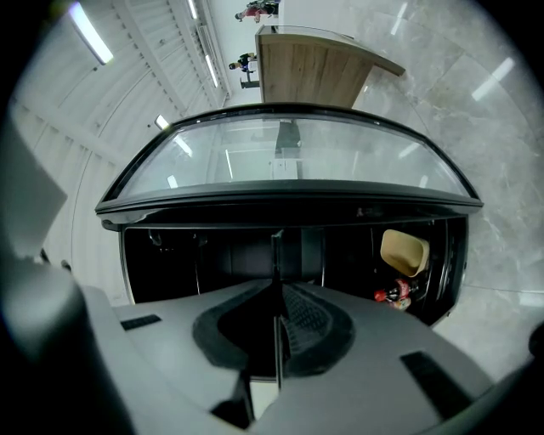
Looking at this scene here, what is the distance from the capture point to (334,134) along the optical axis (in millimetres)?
249

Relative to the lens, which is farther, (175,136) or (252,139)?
(175,136)

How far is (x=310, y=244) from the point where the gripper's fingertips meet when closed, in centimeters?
34.7

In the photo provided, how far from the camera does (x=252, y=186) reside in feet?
0.398

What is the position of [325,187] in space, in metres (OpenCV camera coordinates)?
(0.045, -0.028, 0.114)

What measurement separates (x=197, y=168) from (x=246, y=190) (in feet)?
0.490

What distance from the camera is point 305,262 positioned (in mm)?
426

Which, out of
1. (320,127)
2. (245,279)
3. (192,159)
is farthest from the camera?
(245,279)

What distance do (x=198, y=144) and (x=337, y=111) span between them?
390 mm

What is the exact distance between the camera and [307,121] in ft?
0.946

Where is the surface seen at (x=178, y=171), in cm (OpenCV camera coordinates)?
(-18.4, -8.7, 19.9)

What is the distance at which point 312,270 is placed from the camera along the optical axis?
1.393ft

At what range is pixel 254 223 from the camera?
0.133m

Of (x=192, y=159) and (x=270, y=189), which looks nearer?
(x=270, y=189)

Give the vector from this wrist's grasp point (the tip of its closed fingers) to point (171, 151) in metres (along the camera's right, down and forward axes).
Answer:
(-0.258, -0.218, 0.140)

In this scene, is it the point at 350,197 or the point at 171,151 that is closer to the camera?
the point at 350,197

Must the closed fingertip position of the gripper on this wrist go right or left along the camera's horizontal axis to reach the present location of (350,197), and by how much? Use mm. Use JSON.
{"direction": "right", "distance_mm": 77}

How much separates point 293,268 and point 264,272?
105mm

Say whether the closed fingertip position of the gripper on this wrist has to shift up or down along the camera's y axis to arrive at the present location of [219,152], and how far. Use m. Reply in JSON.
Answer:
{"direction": "up", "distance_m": 0.178}

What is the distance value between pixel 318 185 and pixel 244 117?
332 millimetres

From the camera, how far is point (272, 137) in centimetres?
23.7

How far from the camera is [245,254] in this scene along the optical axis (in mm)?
451

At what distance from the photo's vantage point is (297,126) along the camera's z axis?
0.266 m

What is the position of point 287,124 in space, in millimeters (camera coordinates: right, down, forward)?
(26, -227, 272)

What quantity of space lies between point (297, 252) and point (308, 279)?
0.107 m

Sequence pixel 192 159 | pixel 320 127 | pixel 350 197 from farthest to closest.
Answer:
pixel 320 127, pixel 192 159, pixel 350 197

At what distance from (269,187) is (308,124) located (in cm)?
26.6
